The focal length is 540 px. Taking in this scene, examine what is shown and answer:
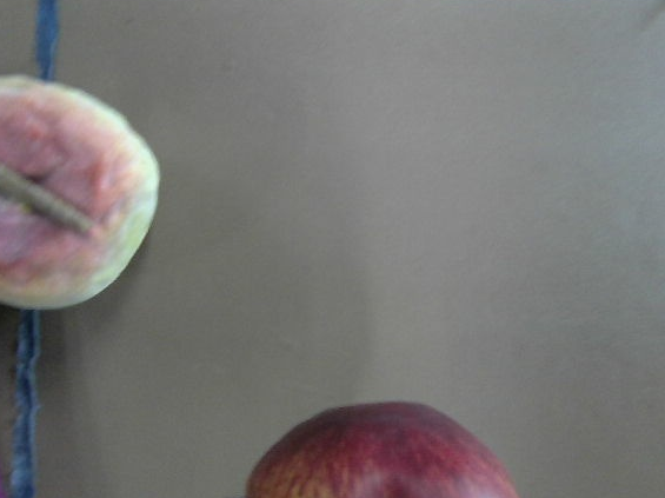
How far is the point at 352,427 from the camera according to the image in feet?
0.472

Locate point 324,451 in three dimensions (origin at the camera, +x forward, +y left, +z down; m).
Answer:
(0.136, 0.002, 0.050)

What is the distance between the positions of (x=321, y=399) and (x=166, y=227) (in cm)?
10.1

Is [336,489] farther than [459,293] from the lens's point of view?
No

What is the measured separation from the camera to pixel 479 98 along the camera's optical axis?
0.256 m

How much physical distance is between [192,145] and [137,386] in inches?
4.21

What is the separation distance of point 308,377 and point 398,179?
0.097 meters

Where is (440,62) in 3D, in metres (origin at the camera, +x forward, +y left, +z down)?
(0.256, -0.051, -0.088)

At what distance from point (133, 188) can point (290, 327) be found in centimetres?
9.1

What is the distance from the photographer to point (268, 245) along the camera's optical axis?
241 mm

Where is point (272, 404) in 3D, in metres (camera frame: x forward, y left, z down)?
(0.235, 0.026, 0.067)

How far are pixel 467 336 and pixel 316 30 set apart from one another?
15.7 cm

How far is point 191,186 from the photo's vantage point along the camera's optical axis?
9.46 inches

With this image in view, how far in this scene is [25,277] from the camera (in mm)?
174

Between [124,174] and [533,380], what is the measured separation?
0.193m

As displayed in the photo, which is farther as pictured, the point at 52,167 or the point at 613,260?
the point at 613,260

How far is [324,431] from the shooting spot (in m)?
0.144

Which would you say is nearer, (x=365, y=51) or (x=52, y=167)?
(x=52, y=167)

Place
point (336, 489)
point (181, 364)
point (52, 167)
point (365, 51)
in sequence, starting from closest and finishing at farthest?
point (336, 489), point (52, 167), point (181, 364), point (365, 51)

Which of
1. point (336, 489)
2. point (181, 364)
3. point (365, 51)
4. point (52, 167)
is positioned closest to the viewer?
point (336, 489)

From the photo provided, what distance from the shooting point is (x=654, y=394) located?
252 millimetres

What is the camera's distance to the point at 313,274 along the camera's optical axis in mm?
242

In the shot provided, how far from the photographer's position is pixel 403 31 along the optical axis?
0.256 metres
